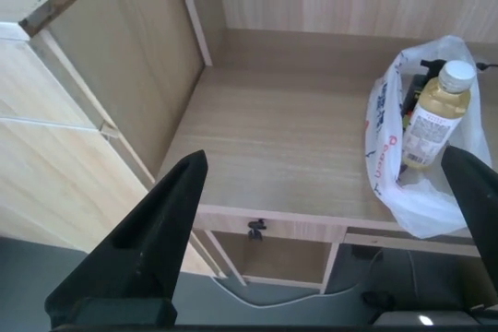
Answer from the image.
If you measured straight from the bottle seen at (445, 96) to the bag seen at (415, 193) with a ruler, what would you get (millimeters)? 131 millimeters.
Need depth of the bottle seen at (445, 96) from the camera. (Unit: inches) 15.4 inches.
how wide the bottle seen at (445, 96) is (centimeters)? 5.9 centimeters.
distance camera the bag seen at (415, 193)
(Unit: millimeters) 378 millimeters.
